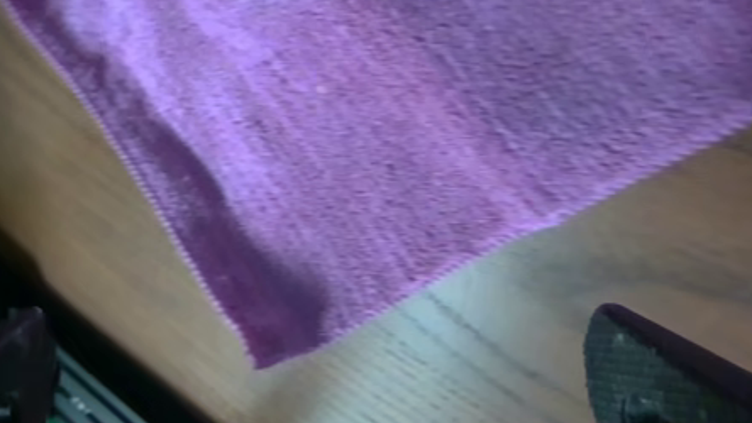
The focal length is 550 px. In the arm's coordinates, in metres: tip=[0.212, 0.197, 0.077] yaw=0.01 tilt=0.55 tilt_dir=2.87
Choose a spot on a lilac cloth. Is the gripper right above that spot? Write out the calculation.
Lilac cloth: at (390, 43)
Where the gripper would land: (461, 193)
Offset right in the image ≈ -0.026 m
Offset up in the image ≈ 0.044 m
Image right, in the arm's axes = (cos(yaw), sin(yaw)) = (cos(0.01), sin(0.01)) = (1.000, 0.010)
Image up, in the arm's axes = (-sin(yaw), cos(yaw)) = (-0.010, 1.000)
Move = offset right × image right + offset up × image up = -0.026 × (1.000, 0.010) + 0.044 × (-0.010, 1.000) = (-0.026, 0.044) m
Goal = tip + move = (0.212, 0.197) + (-0.026, 0.044) = (0.186, 0.241) m
Length of the move = √((-0.026)² + 0.044²) = 0.051 m
Lined up (within 0.02 m)? 0.051 ≥ 0.02, so no
